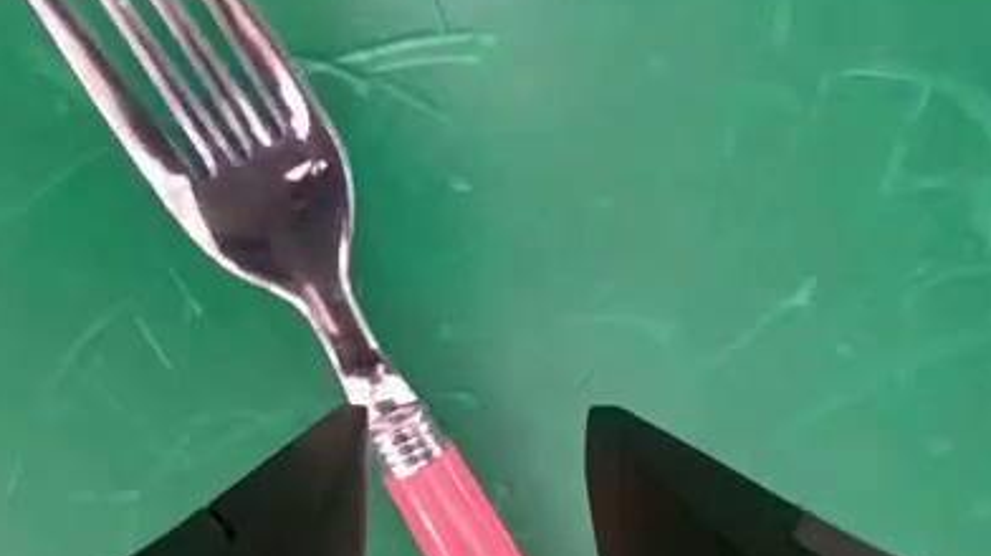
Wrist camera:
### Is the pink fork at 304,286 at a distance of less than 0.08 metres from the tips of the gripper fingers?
yes

